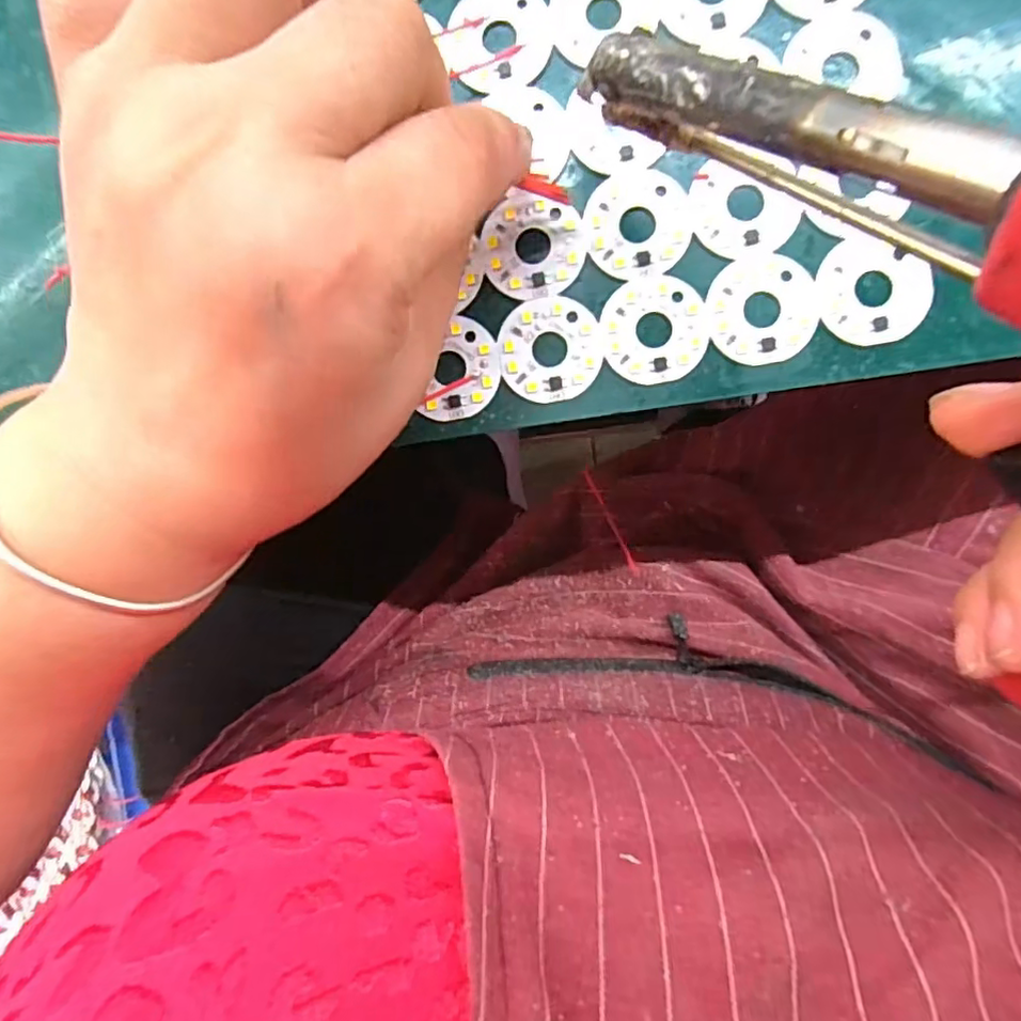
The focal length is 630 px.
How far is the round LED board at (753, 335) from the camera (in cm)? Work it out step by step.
Edge pixels: (762, 255), (762, 366)
Actual span ≈ 3.2 cm
Span in the image = 366 - 255 = 111 px
Distance = focal length * actual span / span in the image = 630 * 3.2 / 111 = 18.2 cm
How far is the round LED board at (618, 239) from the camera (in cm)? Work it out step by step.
Edge pixels: (636, 171), (636, 278)
Actual span ≈ 3.1 cm
Span in the image = 278 - 171 = 107 px
Distance = focal length * actual span / span in the image = 630 * 3.1 / 107 = 18.3 cm
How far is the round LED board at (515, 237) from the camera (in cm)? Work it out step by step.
Edge pixels: (522, 190), (522, 301)
Actual span ≈ 3.3 cm
Span in the image = 301 - 190 = 111 px
Distance = focal length * actual span / span in the image = 630 * 3.3 / 111 = 18.7 cm
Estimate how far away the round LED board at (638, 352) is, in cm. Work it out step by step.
Edge pixels: (653, 275), (653, 385)
Actual span ≈ 3.2 cm
Span in the image = 385 - 275 = 110 px
Distance = focal length * actual span / span in the image = 630 * 3.2 / 110 = 18.3 cm
